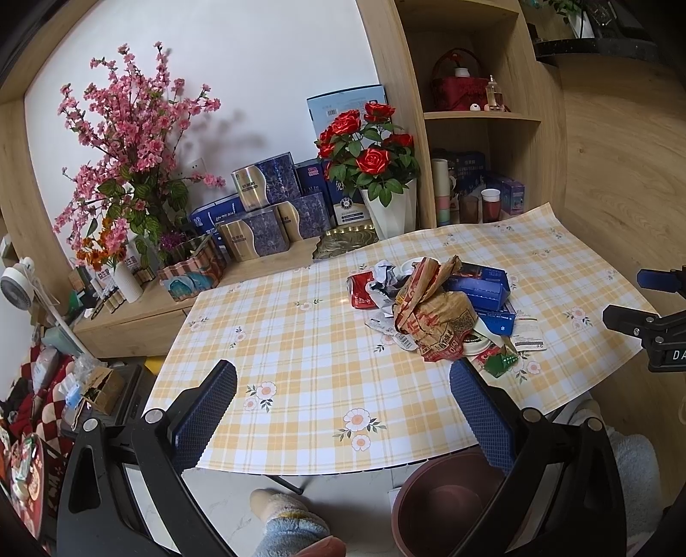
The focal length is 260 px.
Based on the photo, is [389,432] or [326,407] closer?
[389,432]

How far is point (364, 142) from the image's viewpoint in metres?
0.668

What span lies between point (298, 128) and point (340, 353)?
0.833m

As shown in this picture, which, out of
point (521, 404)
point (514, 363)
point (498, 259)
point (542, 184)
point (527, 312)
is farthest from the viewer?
point (542, 184)

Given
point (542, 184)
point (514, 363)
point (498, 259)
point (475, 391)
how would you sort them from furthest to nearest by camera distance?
1. point (542, 184)
2. point (498, 259)
3. point (514, 363)
4. point (475, 391)

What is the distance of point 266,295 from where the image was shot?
2.212 feet

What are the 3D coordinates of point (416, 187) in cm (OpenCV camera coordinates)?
(22.4, -29.1, 72.9)

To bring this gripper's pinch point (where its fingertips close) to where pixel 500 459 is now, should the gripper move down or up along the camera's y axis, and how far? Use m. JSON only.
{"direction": "down", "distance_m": 0.022}

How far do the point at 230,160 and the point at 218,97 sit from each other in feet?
0.932

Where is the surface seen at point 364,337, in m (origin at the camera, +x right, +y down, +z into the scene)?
(0.043, 0.099, 0.488)

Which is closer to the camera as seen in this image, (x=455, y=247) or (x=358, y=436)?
(x=358, y=436)

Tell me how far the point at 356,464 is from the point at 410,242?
0.588m

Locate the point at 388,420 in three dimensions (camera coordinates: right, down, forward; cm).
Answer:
(6.9, 19.6, 34.2)

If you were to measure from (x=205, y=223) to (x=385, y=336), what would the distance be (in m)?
0.882

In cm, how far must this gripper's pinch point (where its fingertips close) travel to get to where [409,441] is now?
26.9

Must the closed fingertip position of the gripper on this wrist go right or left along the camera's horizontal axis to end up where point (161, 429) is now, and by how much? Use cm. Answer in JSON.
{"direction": "left", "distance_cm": 5.7}

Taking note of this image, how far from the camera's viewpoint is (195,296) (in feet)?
2.742

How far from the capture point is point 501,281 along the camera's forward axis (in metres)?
0.441

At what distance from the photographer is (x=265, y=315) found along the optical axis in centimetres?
60.8

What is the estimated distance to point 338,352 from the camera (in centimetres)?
47.1

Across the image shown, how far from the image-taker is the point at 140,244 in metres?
0.914

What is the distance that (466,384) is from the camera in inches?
3.75

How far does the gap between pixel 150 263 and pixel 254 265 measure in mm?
576

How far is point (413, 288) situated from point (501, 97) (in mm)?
738

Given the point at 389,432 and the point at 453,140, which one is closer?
the point at 389,432

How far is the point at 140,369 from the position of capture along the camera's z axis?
0.857 metres

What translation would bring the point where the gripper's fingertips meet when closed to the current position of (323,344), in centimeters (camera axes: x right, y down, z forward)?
(-3.3, 7.9, 36.6)
